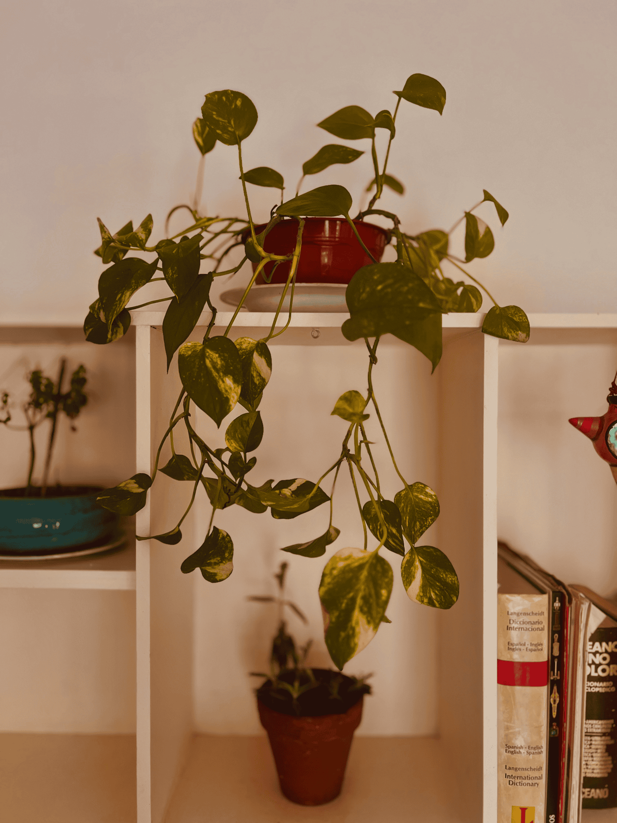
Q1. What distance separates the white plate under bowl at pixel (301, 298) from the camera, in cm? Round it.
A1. It's roughly 75 cm from the lens.

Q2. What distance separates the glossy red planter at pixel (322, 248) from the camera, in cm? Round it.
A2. It's roughly 75 cm from the lens.

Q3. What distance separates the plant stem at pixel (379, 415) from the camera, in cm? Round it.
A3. It's roughly 72 cm from the lens.

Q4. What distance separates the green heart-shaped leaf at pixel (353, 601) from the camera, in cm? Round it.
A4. It's roughly 57 cm from the lens.

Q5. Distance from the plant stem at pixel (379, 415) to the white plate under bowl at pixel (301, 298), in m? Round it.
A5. The distance is about 0.13 m.

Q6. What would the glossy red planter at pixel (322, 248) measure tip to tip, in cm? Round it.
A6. 13 cm or so.

